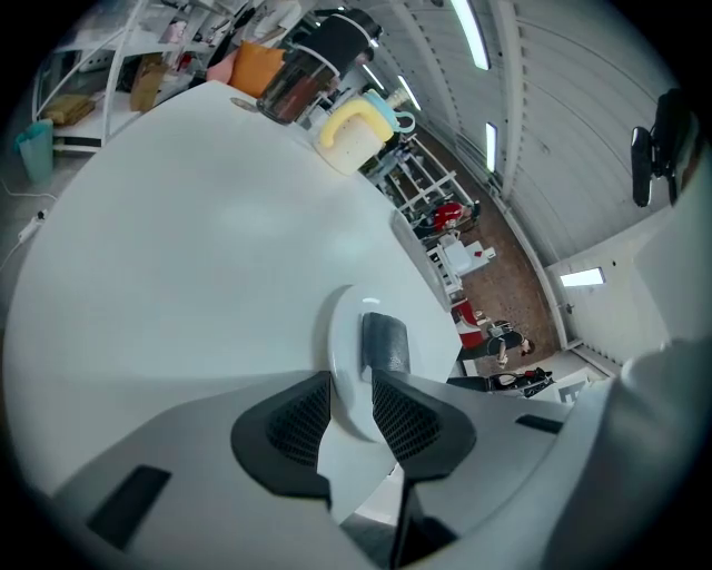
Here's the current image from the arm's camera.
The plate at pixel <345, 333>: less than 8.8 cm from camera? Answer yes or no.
no
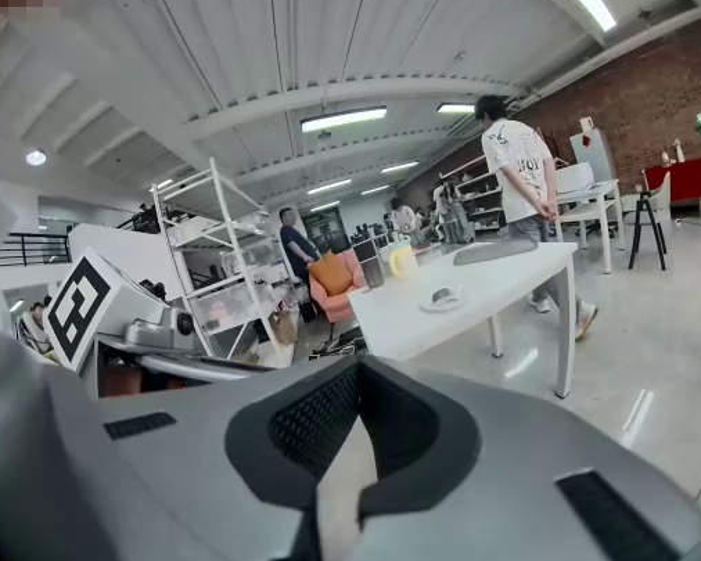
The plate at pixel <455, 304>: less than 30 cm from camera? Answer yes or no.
no
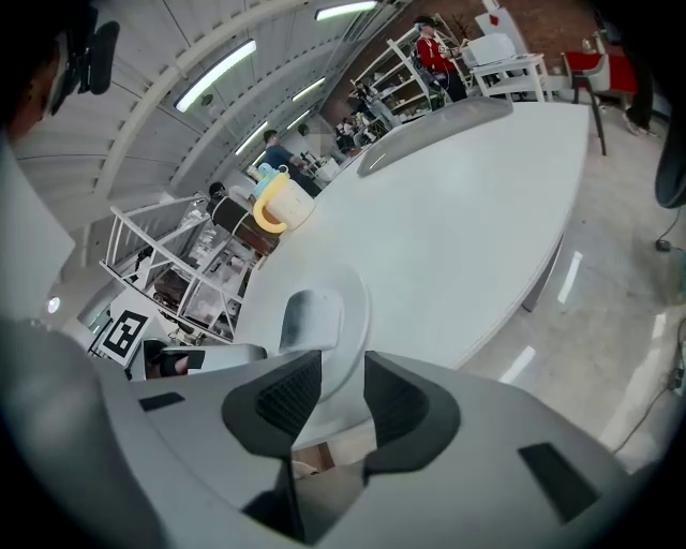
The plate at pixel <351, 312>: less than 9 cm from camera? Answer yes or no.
no
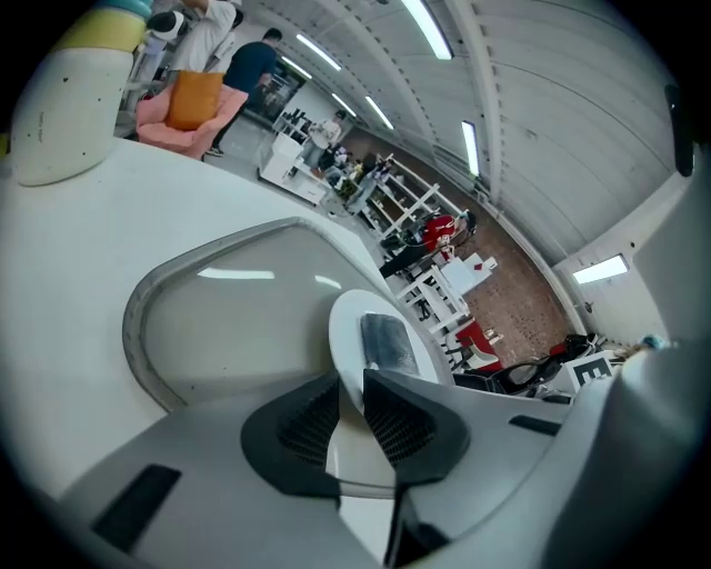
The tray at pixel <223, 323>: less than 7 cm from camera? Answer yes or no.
no
